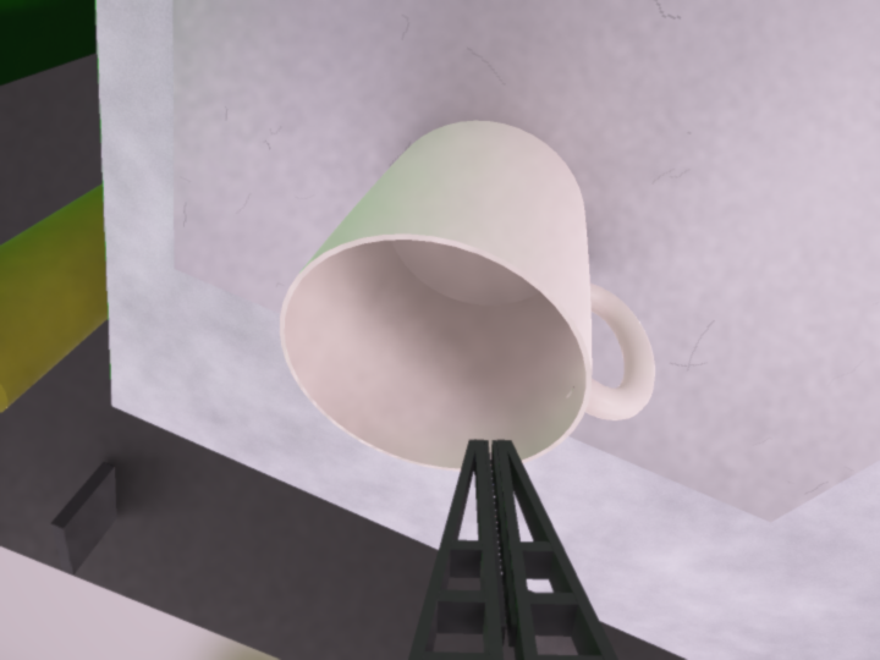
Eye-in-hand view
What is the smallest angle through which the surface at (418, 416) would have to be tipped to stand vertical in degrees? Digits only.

1

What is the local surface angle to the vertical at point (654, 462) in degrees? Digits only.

90

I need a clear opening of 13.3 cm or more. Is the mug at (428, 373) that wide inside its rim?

No.

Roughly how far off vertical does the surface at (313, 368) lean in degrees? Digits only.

1

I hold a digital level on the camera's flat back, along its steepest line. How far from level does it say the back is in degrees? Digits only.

42

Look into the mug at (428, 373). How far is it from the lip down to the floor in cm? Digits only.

8.7

